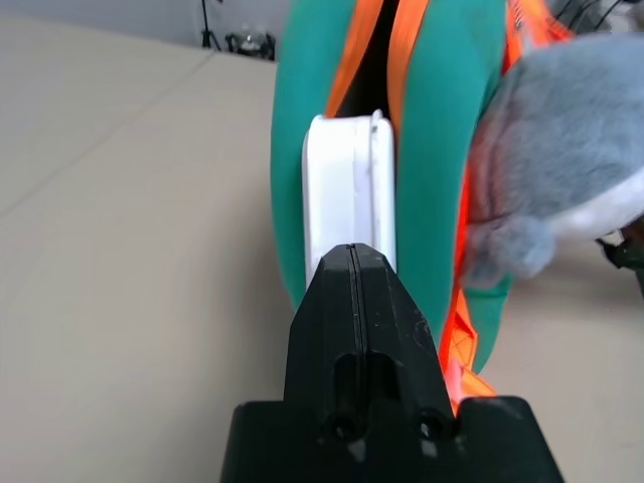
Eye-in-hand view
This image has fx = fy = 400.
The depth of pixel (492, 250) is 5in.
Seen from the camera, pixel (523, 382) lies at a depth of 12in.
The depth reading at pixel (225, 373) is 11in.
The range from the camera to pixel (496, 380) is 12in.
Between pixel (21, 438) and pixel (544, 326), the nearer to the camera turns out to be pixel (21, 438).
